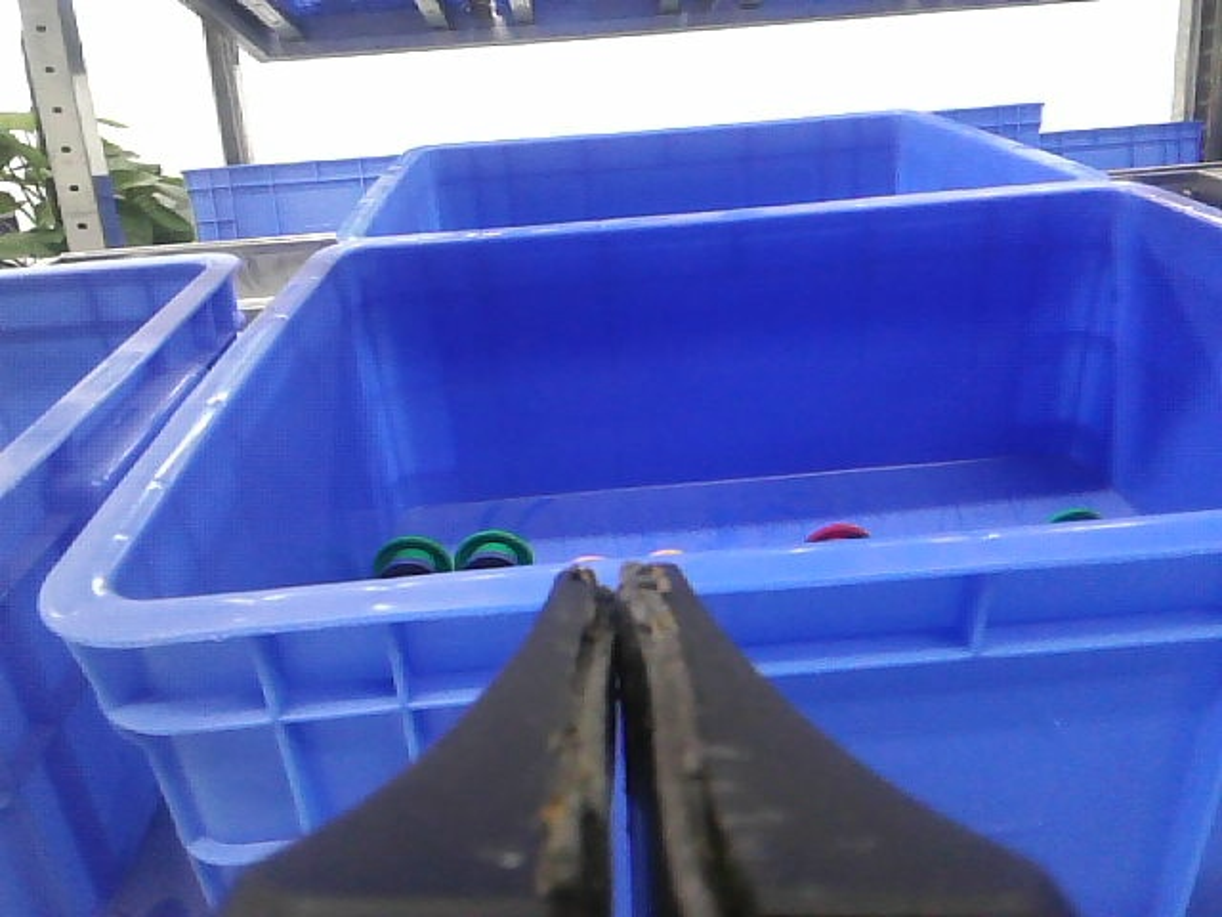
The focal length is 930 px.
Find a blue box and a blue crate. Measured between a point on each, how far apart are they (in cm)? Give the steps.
Blue box: at (940, 371), depth ≈ 53.2 cm
Blue crate: at (524, 182), depth ≈ 79.7 cm
Difference in the image plane ≈ 31.3 cm
Depth difference = 79.7 - 53.2 = 26.5 cm
Total distance = sqrt(difference in the image plane^2 + depth difference^2) = sqrt(31.3^2 + 26.5^2) = 41.0 cm
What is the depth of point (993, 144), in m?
0.62
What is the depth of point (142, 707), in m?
0.21
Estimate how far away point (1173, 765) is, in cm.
24.3
